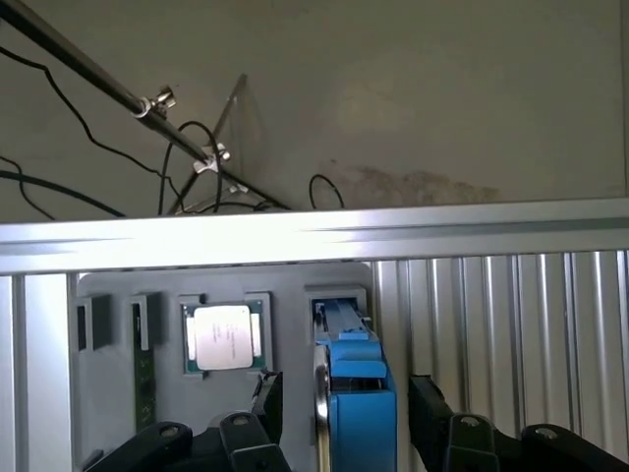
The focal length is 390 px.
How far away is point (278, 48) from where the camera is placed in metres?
1.148

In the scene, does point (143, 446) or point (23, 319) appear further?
point (23, 319)

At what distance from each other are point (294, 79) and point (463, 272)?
3.326 feet

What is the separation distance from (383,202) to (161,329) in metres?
0.934

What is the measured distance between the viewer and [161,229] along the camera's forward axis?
279 millimetres

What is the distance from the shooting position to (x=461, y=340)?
0.277 metres

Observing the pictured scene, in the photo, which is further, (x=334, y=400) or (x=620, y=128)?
(x=620, y=128)

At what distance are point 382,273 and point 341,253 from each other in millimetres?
33

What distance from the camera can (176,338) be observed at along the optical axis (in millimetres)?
269

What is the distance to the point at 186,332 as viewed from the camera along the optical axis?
260 millimetres

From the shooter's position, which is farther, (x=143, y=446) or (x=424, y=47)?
(x=424, y=47)

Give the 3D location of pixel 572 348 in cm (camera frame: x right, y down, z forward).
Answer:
(18.8, 7.8, 27.8)

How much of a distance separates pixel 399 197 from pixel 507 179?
326mm

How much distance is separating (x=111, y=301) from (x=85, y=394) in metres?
0.068

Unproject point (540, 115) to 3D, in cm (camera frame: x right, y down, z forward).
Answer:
(67.6, -37.3, 114.4)

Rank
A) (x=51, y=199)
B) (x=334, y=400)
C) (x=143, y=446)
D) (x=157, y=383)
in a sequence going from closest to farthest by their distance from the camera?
(x=143, y=446) < (x=334, y=400) < (x=157, y=383) < (x=51, y=199)

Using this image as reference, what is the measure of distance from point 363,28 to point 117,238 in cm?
112.1

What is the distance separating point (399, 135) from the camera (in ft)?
3.741

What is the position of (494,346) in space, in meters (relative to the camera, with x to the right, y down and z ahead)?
(0.131, 0.077, 0.278)

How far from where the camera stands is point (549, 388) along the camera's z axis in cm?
27.7

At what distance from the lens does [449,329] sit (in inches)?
10.93

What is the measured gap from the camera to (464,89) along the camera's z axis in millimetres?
1148

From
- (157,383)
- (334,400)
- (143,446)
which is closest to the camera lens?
(143,446)
